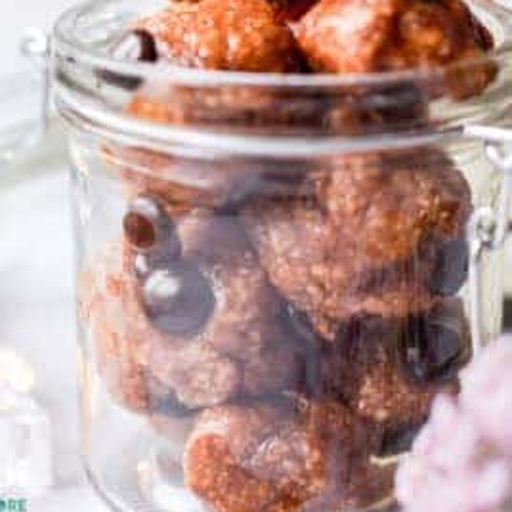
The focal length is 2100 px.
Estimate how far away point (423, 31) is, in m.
0.338
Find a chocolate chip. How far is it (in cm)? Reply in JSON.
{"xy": [434, 344], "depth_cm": 35.5}
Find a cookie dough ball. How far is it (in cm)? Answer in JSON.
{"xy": [365, 235], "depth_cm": 34.0}
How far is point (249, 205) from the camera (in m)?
0.349
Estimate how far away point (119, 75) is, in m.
0.348
